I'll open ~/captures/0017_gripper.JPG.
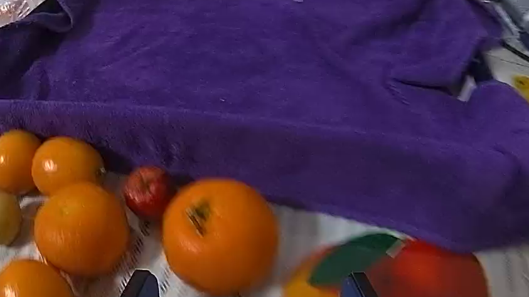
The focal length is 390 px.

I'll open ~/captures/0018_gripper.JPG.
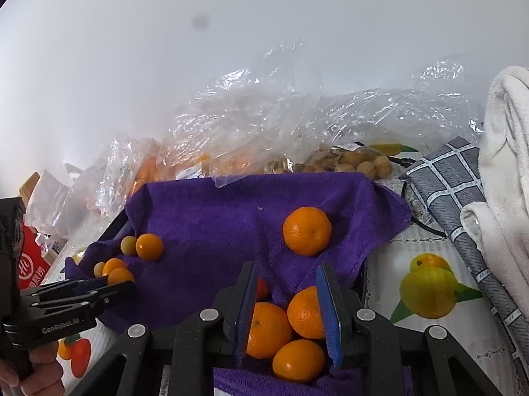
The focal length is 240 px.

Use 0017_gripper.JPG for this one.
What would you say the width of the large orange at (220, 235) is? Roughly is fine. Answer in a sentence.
The large orange at (220, 235) has a width of 41 mm.
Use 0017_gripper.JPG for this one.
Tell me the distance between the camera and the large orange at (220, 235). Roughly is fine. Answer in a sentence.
Seen from the camera, the large orange at (220, 235) lies at a depth of 123 mm.
